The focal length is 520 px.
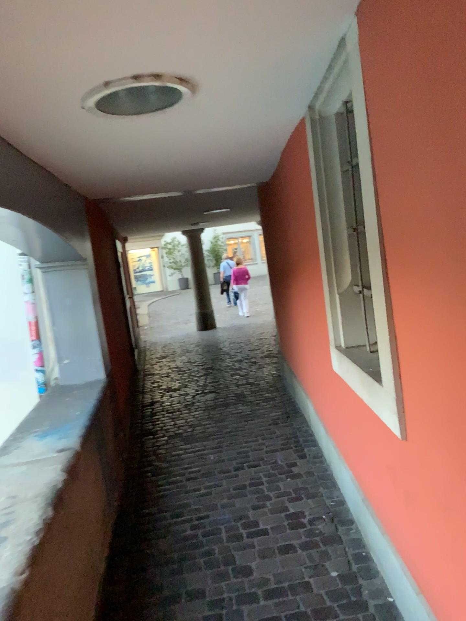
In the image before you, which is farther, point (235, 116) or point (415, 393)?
point (235, 116)

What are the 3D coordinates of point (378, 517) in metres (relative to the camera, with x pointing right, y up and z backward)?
(0.58, -0.84, -2.05)

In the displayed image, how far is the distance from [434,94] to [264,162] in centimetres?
251

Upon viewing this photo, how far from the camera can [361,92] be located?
4.82 feet

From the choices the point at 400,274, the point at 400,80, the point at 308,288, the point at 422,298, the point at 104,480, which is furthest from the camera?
the point at 308,288

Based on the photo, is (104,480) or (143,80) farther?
(104,480)

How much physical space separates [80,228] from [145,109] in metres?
1.56

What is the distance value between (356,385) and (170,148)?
4.76ft

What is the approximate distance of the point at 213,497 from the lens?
298cm

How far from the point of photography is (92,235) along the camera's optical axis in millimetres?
3787

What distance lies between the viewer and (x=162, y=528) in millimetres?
2695

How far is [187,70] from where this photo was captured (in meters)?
1.60

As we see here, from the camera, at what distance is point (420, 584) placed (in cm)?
154

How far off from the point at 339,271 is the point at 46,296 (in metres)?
2.21

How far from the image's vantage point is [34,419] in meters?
2.88

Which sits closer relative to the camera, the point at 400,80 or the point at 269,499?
the point at 400,80

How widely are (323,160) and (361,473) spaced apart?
4.74 ft

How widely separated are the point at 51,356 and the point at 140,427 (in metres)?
1.03

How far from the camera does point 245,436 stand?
3938 mm

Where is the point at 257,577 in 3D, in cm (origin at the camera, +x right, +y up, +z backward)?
(11, -117, -221)

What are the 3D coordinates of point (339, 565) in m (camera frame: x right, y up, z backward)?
(0.46, -1.12, -2.21)

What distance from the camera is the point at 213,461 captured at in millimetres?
3525

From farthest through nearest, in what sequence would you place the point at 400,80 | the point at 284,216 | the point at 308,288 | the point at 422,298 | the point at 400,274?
the point at 284,216, the point at 308,288, the point at 400,274, the point at 422,298, the point at 400,80
